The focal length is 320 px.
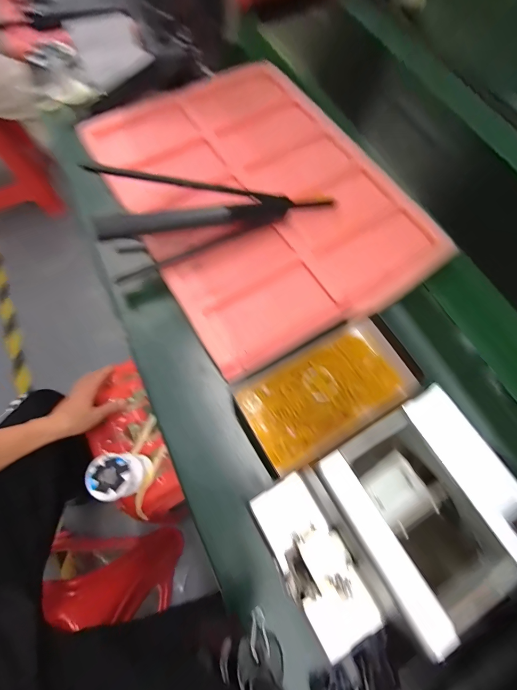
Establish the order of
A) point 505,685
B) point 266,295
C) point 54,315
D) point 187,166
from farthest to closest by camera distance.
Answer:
point 54,315 → point 187,166 → point 266,295 → point 505,685

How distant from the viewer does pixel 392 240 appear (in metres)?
0.458

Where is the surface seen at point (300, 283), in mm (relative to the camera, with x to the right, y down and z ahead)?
(58, -86, 444)

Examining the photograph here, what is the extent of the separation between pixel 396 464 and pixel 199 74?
0.689 metres

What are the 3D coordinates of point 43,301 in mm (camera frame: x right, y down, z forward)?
(-869, -176, 1292)

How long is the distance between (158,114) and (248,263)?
1.145ft

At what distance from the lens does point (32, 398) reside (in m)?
0.631

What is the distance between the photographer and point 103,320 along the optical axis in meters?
1.338

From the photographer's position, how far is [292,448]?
1.177 feet

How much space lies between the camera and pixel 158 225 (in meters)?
0.381

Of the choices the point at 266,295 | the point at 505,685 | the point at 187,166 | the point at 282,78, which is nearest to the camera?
the point at 505,685

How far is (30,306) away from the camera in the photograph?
50.90 inches

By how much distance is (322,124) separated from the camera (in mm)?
552

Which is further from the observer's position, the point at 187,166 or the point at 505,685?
the point at 187,166

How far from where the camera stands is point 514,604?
282 millimetres

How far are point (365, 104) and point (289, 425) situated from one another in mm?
832

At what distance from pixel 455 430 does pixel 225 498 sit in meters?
0.284

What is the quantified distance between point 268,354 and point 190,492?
199 millimetres

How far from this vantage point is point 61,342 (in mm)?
1315

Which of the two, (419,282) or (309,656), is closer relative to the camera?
(309,656)

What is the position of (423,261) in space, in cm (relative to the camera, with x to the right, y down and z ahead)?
(23.1, -11.7, 44.6)

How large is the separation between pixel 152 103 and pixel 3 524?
30.76 inches

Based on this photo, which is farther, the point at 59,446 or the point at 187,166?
the point at 59,446
